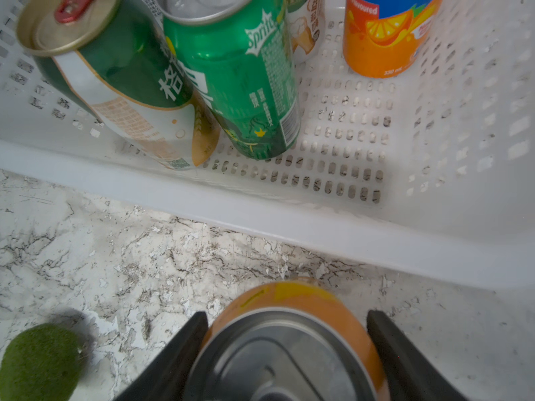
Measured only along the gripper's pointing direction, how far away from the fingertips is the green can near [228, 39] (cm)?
5.2
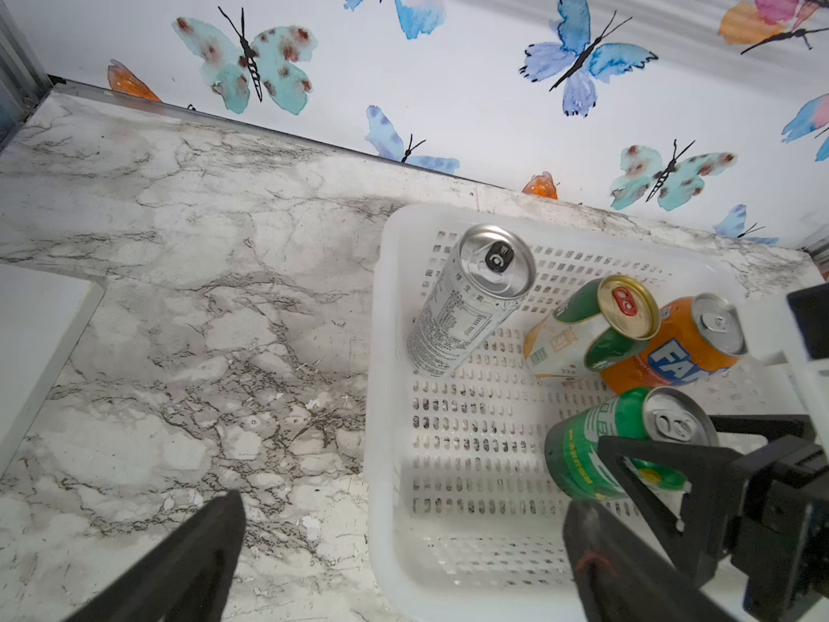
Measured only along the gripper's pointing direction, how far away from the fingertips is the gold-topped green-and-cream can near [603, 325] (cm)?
17.1
